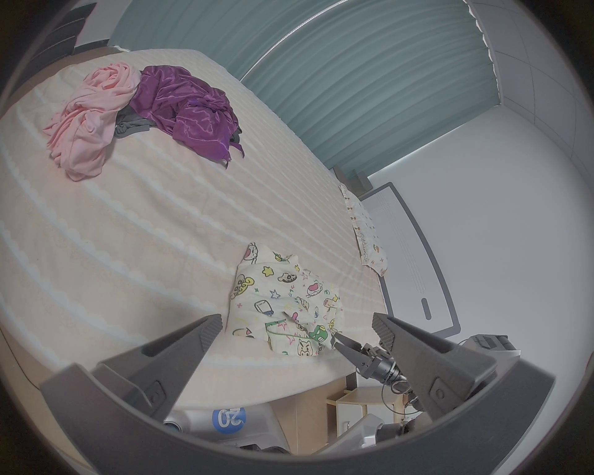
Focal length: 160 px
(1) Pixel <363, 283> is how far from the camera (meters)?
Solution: About 0.803 m from the camera.
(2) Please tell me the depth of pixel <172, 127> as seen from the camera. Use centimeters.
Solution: I'd estimate 26.6 cm.
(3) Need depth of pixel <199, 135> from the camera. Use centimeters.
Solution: 29.5 cm, roughly.
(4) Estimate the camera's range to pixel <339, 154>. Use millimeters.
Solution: Roughly 1568 mm from the viewpoint.
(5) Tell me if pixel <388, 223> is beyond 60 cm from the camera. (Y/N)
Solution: Y
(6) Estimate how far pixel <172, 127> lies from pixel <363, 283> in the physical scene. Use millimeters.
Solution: My estimate is 978 mm.
